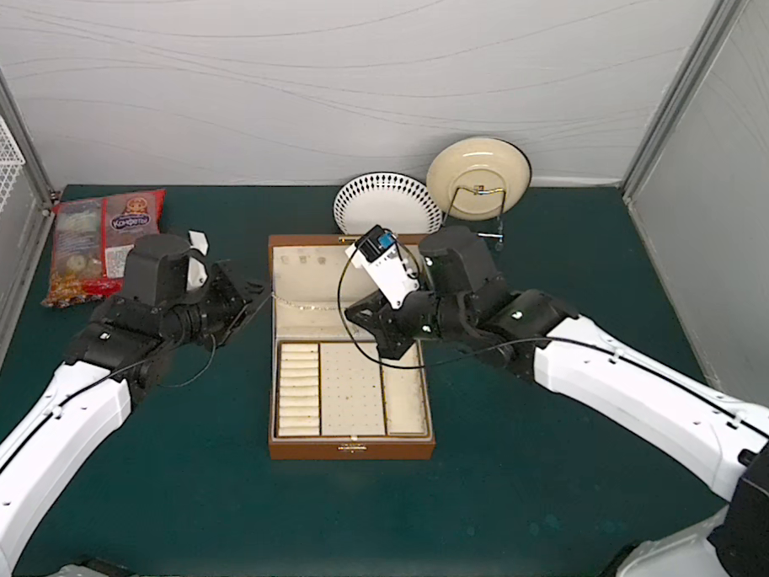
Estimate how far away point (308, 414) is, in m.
0.870
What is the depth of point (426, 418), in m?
0.870
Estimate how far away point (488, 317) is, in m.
0.634
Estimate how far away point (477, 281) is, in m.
0.621
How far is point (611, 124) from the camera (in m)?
1.164
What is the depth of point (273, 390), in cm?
89.2
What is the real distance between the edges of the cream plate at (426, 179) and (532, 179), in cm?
18.1
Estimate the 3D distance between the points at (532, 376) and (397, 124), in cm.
69.5
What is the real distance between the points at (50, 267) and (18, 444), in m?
0.661
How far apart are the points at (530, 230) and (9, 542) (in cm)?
95.1
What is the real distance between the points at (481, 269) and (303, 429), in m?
0.378
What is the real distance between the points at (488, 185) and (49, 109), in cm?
79.1
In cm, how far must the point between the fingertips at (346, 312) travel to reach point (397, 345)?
10.7
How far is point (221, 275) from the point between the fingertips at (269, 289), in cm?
10.8
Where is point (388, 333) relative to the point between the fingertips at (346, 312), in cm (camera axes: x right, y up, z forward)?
4.3, -1.3, -9.9
